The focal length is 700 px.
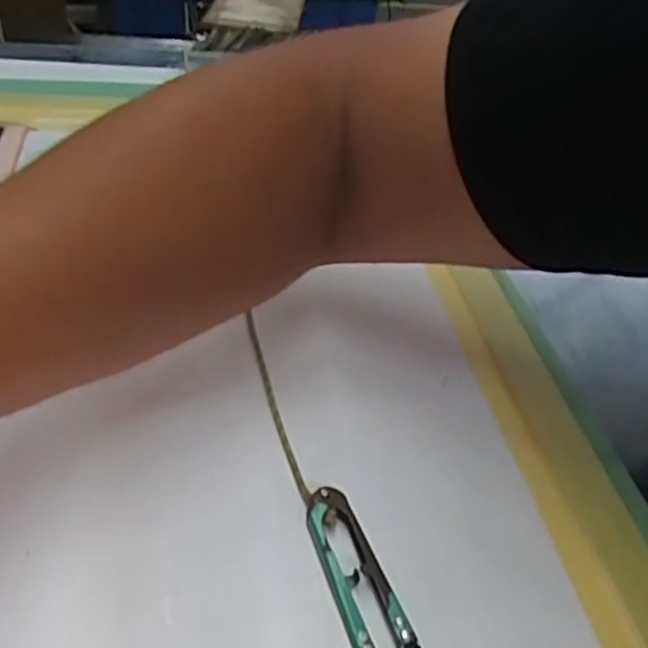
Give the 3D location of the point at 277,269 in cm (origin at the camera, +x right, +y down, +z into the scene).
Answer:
(-2.1, -2.4, 30.9)

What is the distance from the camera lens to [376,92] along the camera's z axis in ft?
0.965

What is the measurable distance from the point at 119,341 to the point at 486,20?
19.1 cm

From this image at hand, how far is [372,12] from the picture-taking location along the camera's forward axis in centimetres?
213.1

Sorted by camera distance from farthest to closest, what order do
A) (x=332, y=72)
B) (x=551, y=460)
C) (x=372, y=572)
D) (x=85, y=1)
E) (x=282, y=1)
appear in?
(x=85, y=1) → (x=282, y=1) → (x=551, y=460) → (x=332, y=72) → (x=372, y=572)

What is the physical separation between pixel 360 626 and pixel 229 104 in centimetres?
20.6

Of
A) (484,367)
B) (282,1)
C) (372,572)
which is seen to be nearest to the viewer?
(372,572)

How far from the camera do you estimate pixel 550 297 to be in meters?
0.409

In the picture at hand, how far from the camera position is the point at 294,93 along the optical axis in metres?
0.292

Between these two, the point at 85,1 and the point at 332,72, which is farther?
the point at 85,1

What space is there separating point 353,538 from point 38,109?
17.21 inches

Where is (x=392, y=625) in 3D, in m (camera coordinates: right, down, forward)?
(0.025, 0.111, 0.257)

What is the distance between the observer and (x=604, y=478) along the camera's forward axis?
0.336 meters

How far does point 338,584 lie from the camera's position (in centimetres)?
26.6

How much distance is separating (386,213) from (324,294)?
0.344ft

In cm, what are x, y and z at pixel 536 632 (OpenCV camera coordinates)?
(8.0, 11.7, 26.8)

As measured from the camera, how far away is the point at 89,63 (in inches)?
24.56

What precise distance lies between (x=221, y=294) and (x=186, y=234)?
1.51 inches

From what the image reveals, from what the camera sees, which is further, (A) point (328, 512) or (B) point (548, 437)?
(B) point (548, 437)

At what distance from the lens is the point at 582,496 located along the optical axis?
327 millimetres

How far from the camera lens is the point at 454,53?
0.278m

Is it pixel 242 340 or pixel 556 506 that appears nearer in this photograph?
pixel 556 506
